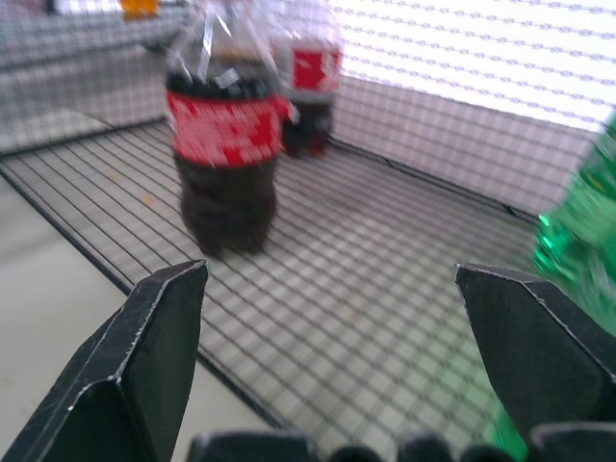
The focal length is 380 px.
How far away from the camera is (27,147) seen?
339mm

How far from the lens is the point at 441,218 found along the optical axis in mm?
311

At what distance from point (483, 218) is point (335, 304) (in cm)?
16.7

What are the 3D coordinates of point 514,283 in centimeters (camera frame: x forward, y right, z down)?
(7.9, 4.4, 1.1)

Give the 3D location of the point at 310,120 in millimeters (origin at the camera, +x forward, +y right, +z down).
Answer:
(359, 6, -104)

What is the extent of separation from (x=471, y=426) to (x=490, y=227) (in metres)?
0.178

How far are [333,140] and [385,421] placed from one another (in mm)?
293

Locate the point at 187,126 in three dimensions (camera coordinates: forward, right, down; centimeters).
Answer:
(19.8, -6.1, -5.4)

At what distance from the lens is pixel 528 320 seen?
2.93 inches

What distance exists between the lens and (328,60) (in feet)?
1.076

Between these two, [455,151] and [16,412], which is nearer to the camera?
[16,412]

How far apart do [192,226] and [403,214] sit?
0.169 meters

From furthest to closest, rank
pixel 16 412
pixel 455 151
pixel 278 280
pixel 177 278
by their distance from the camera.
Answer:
pixel 455 151
pixel 278 280
pixel 16 412
pixel 177 278

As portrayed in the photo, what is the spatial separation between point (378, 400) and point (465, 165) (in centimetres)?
27.1

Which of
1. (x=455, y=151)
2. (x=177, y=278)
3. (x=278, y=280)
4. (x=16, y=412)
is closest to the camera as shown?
(x=177, y=278)

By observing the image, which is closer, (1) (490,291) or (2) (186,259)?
(1) (490,291)

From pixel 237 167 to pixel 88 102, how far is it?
335 mm

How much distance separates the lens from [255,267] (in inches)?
9.75

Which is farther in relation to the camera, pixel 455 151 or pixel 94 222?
pixel 455 151

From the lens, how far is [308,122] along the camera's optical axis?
0.360 metres

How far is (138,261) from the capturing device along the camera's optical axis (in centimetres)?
24.1

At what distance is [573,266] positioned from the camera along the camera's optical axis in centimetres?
23.3

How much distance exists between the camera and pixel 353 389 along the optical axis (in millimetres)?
183
